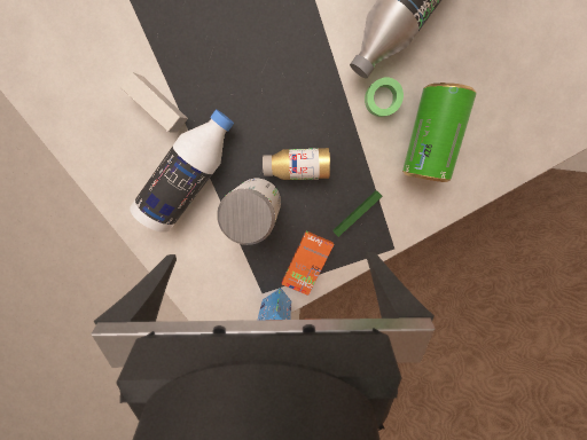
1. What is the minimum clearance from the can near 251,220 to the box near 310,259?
5.4 cm
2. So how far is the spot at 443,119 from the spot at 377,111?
8.7 cm
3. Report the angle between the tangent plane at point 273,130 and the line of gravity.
90 degrees
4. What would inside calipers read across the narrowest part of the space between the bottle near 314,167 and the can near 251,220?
0.8 cm
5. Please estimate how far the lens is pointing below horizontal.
75 degrees
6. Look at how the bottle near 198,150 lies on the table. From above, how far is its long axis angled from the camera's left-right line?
50 degrees
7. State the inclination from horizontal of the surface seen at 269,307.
90 degrees
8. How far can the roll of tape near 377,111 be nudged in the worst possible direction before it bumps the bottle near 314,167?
7.9 cm
